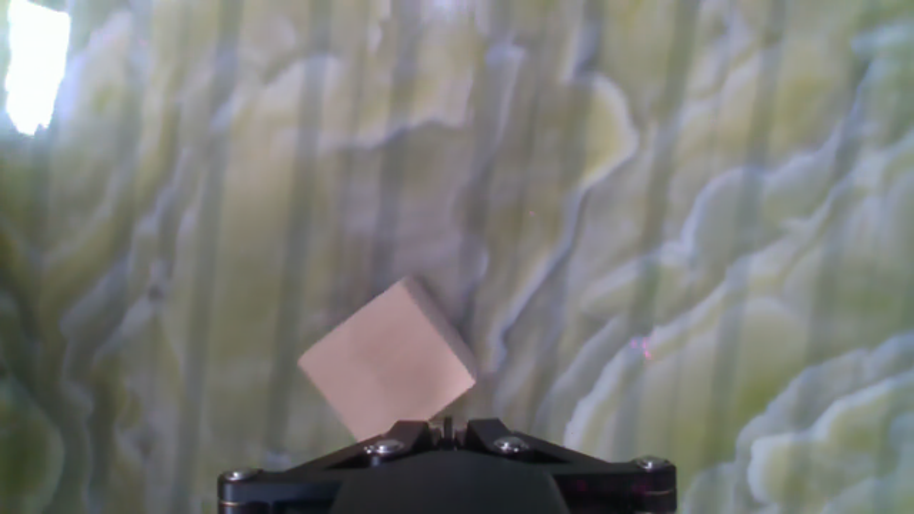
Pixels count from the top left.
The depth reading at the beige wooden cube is 23.0 cm.
